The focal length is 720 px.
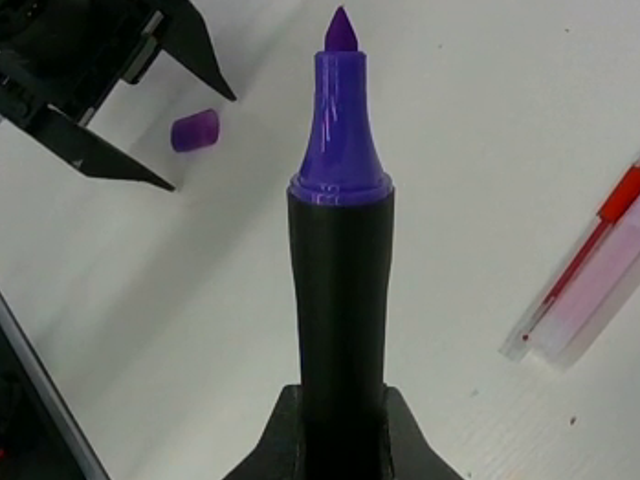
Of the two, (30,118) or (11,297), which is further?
(11,297)

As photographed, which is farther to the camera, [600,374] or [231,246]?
[231,246]

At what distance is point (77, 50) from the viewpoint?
42.1cm

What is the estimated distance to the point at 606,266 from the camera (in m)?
0.327

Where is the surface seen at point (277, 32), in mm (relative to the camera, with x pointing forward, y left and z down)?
(526, 29, -147)

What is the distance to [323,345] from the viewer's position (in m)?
0.111

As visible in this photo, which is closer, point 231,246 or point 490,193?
point 490,193

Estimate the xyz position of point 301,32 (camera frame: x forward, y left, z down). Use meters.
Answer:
(0.514, 0.012, -0.144)

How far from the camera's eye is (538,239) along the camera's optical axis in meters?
0.360

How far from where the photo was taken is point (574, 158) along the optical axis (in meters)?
0.370

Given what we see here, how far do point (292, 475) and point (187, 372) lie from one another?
348 mm

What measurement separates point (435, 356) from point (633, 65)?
0.607 ft

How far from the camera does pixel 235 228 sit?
464 millimetres

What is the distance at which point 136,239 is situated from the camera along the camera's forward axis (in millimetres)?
505

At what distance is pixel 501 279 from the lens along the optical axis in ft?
1.180

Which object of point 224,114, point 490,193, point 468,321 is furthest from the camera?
point 224,114

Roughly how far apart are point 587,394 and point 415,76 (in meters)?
0.224

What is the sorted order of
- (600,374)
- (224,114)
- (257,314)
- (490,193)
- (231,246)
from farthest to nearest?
(224,114), (231,246), (257,314), (490,193), (600,374)

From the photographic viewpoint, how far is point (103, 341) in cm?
47.8

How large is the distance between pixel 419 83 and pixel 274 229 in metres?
0.125

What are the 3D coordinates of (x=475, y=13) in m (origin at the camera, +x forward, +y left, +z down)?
(0.444, -0.095, -0.137)

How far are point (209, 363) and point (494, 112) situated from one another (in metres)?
0.220

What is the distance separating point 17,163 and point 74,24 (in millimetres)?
243
